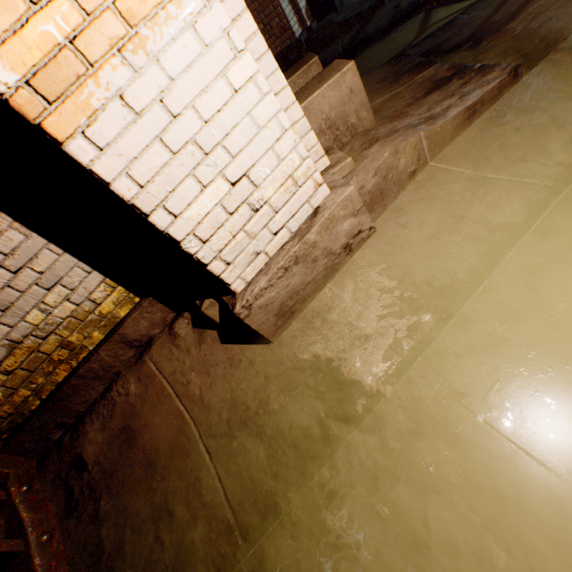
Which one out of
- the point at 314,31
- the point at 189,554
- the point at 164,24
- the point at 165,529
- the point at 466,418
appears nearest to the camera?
the point at 164,24

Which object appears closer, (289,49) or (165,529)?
(165,529)

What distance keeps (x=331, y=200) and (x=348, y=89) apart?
2.93 ft

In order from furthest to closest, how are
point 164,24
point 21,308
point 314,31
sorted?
point 314,31
point 21,308
point 164,24

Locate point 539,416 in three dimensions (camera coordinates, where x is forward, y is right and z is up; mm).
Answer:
(1122, 994, -514)

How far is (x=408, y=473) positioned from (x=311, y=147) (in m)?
1.86

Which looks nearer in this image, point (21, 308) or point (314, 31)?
point (21, 308)

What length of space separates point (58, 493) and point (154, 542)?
35.5 inches

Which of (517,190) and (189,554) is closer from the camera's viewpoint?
(189,554)

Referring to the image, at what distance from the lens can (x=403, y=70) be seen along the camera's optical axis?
277 cm

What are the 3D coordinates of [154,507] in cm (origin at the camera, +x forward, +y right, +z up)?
(168, -77, -130)

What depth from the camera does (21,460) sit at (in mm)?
2012

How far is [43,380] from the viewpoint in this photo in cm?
200

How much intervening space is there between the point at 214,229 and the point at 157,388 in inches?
49.4

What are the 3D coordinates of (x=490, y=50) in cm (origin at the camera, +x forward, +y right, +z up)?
(236, 169, 194)

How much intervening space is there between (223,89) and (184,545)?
2.23 meters

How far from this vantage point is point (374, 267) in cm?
179

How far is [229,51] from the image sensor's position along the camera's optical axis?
4.02 ft

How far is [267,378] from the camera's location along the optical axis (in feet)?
5.74

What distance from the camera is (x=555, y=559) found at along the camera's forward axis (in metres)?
0.92

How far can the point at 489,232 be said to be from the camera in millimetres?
1535

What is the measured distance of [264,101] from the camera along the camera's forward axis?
4.52ft

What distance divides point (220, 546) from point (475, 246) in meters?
1.99
